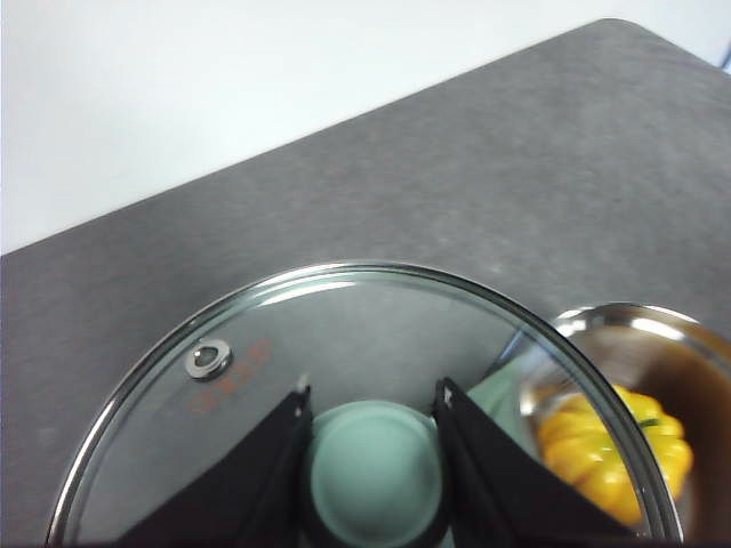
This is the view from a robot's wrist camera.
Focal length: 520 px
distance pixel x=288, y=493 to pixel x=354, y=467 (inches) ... 0.5
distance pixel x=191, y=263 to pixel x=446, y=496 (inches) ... 17.9
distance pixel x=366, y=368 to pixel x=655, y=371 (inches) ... 10.4
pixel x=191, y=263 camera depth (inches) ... 19.9
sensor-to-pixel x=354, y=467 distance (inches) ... 3.7
